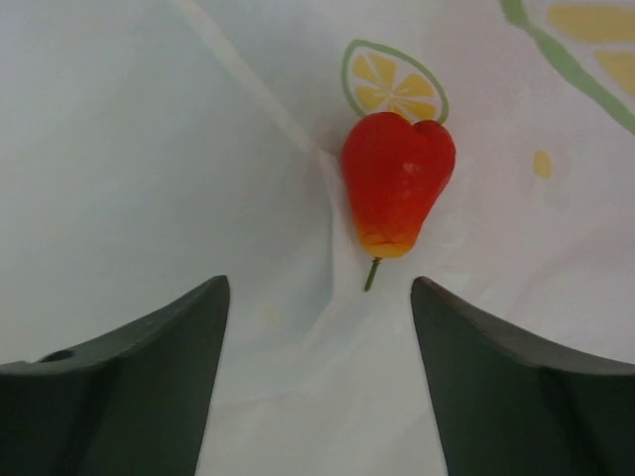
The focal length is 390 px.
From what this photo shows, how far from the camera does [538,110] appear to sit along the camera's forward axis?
1.058 feet

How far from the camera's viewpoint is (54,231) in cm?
17.2

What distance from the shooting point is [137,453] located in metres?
0.078

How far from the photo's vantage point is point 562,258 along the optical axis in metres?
0.352

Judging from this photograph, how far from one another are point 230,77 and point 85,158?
0.267 ft

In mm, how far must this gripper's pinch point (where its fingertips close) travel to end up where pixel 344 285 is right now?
94

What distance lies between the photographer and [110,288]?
0.183 meters

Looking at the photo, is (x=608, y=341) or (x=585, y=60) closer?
(x=585, y=60)

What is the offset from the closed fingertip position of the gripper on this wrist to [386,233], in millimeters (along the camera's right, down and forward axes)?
(35, -21, 54)

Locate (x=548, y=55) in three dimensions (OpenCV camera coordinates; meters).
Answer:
(0.190, -0.156, 0.323)

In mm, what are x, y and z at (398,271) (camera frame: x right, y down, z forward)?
(51, 20, 261)

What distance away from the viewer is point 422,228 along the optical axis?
0.268 metres

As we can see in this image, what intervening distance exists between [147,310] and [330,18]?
194 millimetres

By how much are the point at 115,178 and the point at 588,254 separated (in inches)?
16.04

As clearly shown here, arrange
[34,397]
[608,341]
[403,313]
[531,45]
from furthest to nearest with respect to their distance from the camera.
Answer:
[608,341]
[531,45]
[403,313]
[34,397]

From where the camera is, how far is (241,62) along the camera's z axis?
20.5 cm

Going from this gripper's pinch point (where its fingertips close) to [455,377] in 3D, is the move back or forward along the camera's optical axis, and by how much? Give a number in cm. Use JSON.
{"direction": "back", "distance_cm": 4.8}

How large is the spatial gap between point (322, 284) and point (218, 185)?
8.4 cm

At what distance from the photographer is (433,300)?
121mm

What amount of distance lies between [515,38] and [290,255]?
0.254m

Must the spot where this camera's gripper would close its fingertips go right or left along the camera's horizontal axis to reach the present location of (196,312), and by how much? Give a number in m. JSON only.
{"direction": "left", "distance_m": 0.035}

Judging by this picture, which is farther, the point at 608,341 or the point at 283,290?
the point at 608,341

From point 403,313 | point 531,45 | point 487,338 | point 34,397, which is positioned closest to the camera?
point 34,397

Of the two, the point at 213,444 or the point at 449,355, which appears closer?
the point at 449,355

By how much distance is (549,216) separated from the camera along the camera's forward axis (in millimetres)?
339

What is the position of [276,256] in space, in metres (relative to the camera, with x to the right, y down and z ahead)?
(-0.026, 0.009, 0.220)

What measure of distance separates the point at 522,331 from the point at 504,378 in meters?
0.020
